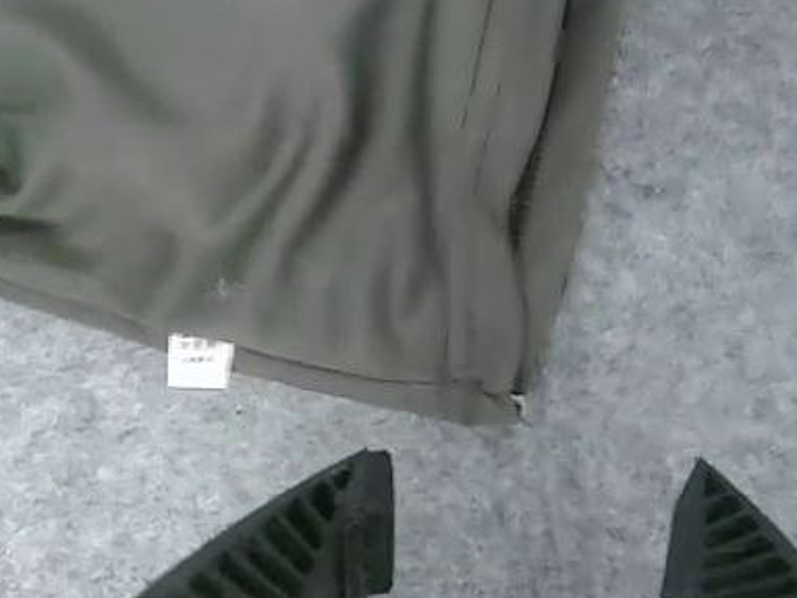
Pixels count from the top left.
From the lens, the white label at (x=196, y=362) is about 244 mm away.
The white label at (x=196, y=362) measures 17 mm across.
